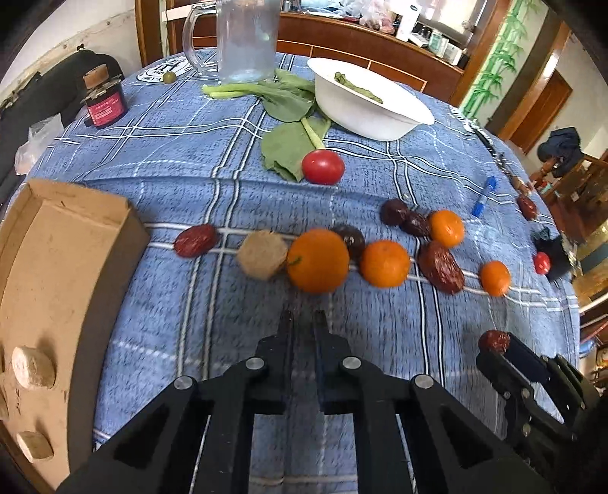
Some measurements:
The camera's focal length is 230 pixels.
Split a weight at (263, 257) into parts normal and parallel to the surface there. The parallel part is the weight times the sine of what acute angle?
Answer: Approximately 9°
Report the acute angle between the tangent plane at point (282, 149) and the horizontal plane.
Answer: Approximately 4°
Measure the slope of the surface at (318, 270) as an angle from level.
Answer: Approximately 32°
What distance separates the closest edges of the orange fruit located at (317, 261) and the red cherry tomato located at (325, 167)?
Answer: Approximately 0.055 m
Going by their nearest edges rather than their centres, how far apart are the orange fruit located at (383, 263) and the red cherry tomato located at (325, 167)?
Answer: Approximately 0.060 m
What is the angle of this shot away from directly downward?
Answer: Approximately 29°
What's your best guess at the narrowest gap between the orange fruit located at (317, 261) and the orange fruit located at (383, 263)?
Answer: Approximately 0.013 m
